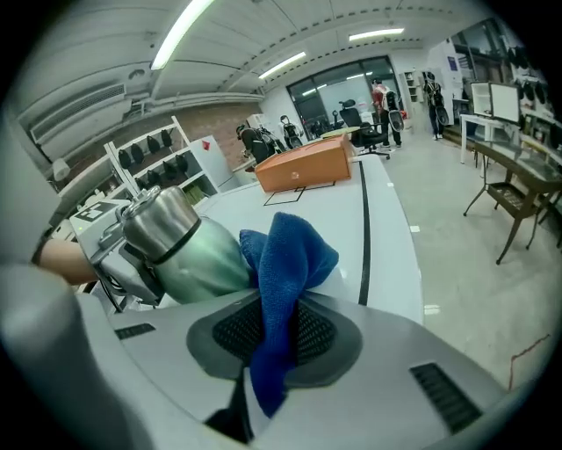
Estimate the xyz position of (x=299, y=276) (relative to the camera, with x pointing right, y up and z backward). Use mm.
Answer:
(13, -35, -85)

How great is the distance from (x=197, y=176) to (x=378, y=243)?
2.165 m

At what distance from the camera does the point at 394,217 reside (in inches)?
5.39

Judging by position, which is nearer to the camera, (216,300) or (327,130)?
(216,300)

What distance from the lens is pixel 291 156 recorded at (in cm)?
31.8

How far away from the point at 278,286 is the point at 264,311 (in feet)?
0.068

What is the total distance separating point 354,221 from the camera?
0.547 ft

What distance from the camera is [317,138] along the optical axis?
4140mm

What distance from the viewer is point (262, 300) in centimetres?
8.2

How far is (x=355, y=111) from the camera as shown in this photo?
1.705 meters

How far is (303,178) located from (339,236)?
7.61 inches

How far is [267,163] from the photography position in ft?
1.254

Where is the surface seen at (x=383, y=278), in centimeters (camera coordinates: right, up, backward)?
(9.3, -4.9, -9.7)

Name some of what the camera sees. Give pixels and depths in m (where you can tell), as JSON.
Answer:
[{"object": "bottle", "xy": [198, 260]}, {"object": "blue cloth", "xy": [288, 260], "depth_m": 0.086}]

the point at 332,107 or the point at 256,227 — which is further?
the point at 332,107

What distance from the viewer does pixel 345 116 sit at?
175.7 centimetres

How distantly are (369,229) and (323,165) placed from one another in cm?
17.7

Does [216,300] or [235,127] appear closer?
[216,300]
